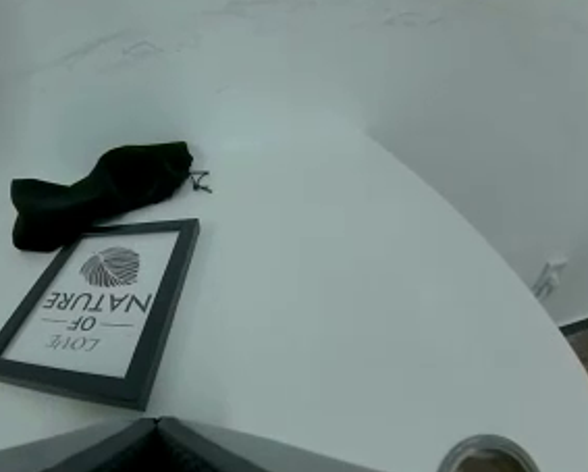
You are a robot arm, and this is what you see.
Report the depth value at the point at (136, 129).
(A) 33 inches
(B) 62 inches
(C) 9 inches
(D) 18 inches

D

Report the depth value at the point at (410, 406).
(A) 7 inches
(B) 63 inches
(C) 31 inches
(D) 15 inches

A

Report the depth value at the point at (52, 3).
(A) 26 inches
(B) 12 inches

B

